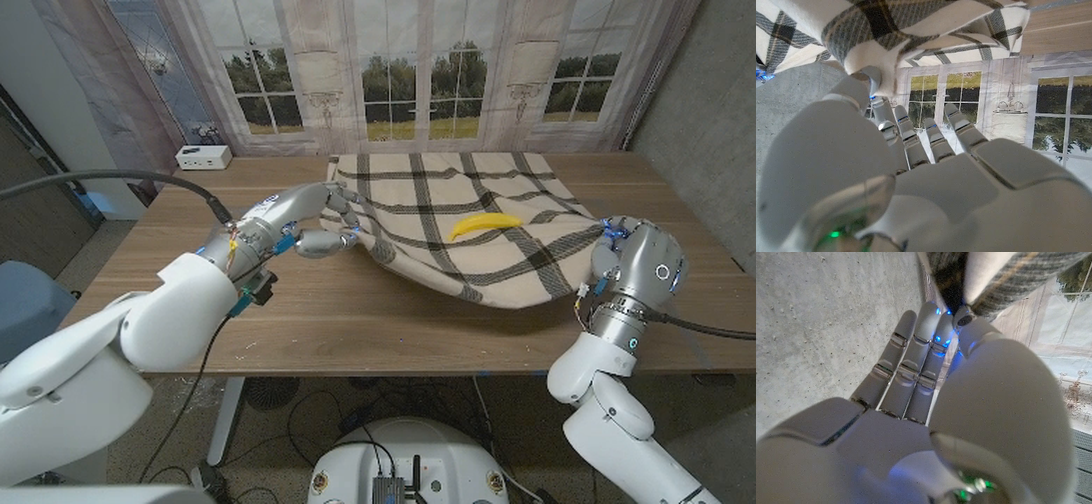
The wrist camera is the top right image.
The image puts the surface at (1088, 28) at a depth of 49 cm.
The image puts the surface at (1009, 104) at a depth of 66 cm.
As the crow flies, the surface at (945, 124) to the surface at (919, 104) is 17 cm.
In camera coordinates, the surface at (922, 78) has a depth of 82 cm.
